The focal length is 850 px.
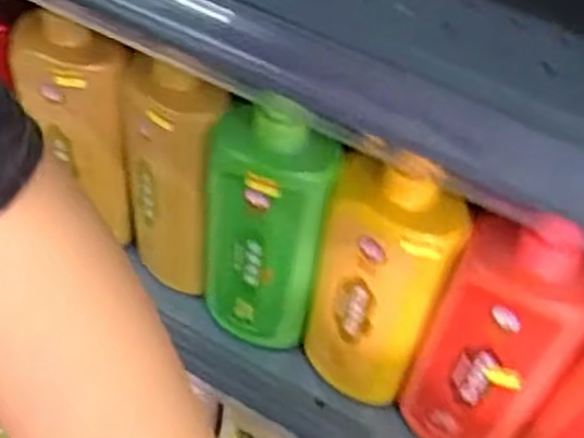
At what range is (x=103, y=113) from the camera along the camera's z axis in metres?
0.605

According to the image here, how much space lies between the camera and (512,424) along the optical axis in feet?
1.903

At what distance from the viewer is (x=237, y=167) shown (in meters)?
0.557

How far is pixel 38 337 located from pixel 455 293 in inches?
11.82

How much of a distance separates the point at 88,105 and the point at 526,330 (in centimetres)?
33.6

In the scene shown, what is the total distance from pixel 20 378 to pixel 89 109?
1.111 feet

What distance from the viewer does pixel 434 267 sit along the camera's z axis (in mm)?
533

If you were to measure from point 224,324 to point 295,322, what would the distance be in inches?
2.38

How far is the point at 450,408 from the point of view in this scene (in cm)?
59.8

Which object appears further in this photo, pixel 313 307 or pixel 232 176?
pixel 313 307

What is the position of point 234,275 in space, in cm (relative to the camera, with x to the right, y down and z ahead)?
(-4.3, 4.2, 63.3)

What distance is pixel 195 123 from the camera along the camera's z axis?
57.6 centimetres

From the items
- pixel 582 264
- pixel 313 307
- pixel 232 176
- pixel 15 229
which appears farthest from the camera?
pixel 313 307

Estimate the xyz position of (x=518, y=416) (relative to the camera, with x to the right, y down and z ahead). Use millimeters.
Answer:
(149, 131, 569)

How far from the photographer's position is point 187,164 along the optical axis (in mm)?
606

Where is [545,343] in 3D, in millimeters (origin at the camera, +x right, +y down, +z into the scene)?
(152, 75, 519)

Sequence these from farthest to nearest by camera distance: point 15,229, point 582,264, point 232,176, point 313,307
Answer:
point 313,307
point 232,176
point 582,264
point 15,229

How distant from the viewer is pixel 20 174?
0.288 m

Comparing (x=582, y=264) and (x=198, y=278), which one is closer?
(x=582, y=264)

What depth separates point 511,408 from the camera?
56.5 cm

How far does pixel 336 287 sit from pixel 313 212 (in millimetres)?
65

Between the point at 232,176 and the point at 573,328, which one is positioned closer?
the point at 573,328

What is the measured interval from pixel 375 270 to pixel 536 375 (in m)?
0.119
